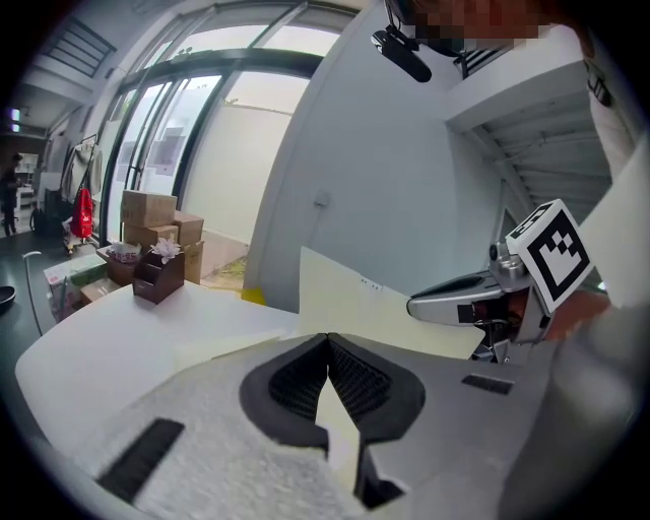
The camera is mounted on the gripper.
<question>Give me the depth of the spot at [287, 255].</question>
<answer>100.9 centimeters</answer>
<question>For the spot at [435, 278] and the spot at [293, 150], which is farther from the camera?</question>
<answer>The spot at [435, 278]</answer>
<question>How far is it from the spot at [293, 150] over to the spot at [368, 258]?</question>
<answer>89.5 centimeters</answer>
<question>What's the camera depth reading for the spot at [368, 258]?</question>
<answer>108.3 centimeters</answer>
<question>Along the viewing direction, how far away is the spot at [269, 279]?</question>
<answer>103.0 centimeters</answer>
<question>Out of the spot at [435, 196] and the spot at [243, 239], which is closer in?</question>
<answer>The spot at [435, 196]</answer>
